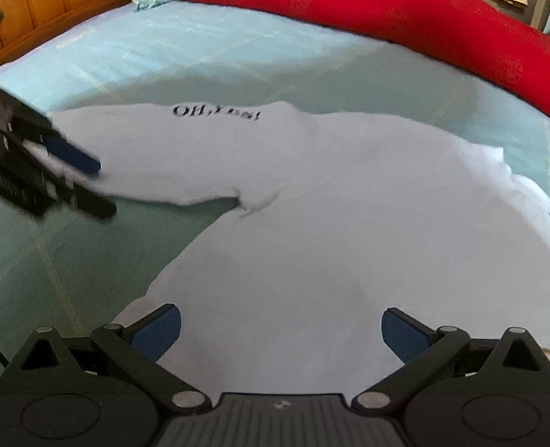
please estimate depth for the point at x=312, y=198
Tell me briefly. About 8.5 in from the camera.
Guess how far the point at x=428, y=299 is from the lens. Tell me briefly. About 6.5 in.
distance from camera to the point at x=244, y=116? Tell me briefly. Roughly 11.3 in from the viewpoint.
